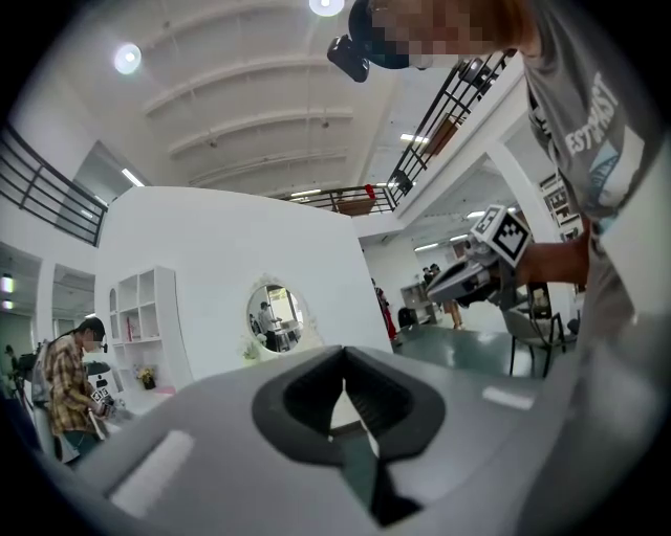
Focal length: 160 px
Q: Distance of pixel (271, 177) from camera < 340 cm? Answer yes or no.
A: No
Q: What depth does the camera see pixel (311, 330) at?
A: Maybe 124.4 cm.
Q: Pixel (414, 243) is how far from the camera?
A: It's about 504.2 cm away.
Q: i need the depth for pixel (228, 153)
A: It's roughly 365.6 cm from the lens.
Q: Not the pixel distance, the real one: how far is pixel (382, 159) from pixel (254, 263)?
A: I get 562.4 cm.
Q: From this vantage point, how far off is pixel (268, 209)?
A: That's 150.1 cm.
